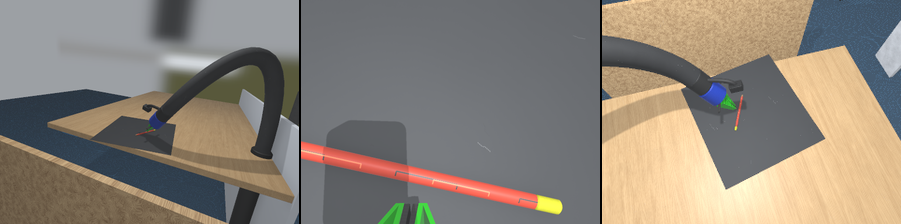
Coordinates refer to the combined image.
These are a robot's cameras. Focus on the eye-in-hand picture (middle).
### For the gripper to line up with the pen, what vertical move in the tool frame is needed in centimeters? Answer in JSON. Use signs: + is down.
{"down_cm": -0.2}

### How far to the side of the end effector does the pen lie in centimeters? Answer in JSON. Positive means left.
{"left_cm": -0.4}

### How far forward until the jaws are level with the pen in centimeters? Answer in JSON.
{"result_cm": 2.0}

